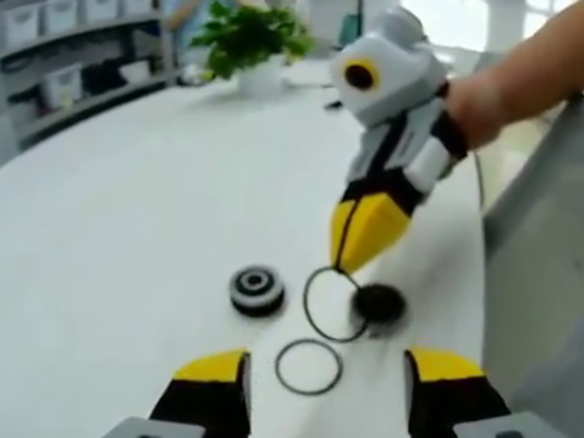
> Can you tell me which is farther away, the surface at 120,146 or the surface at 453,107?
The surface at 120,146 is the farther one.
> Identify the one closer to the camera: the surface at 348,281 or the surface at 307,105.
the surface at 348,281
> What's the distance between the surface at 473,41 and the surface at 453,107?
Estimated: 4988 mm.
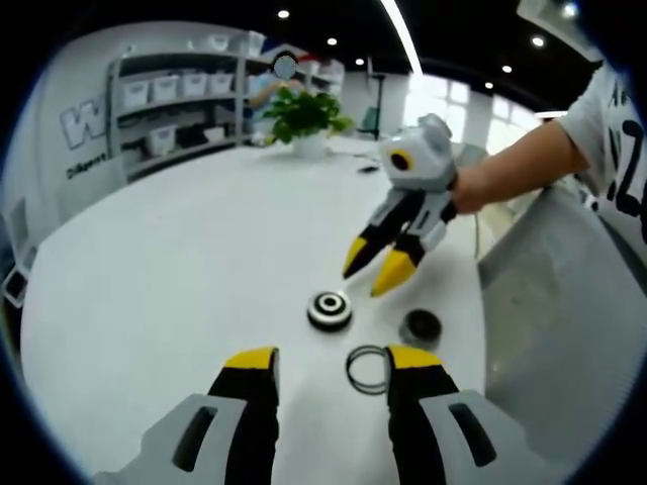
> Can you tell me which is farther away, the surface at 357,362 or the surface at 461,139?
The surface at 461,139 is the farther one.
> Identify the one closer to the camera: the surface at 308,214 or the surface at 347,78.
the surface at 308,214
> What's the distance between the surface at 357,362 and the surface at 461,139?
Estimated: 5174 mm.
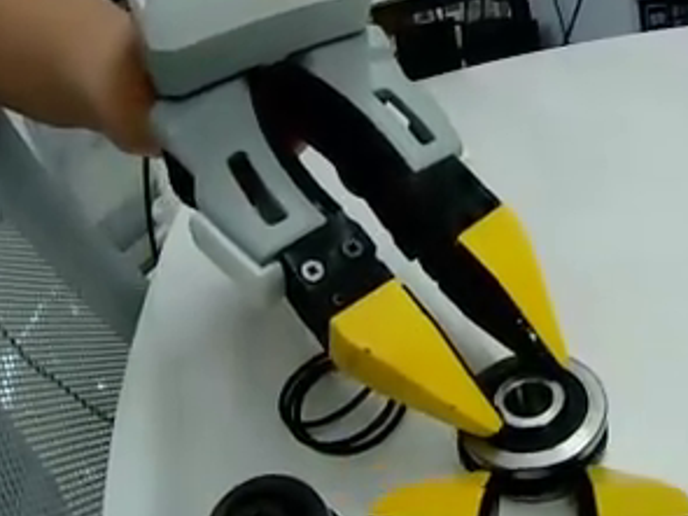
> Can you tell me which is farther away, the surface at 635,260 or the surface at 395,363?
The surface at 635,260 is the farther one.
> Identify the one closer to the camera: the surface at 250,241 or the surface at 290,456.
the surface at 250,241
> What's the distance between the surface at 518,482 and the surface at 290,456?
Estimated: 80 mm.
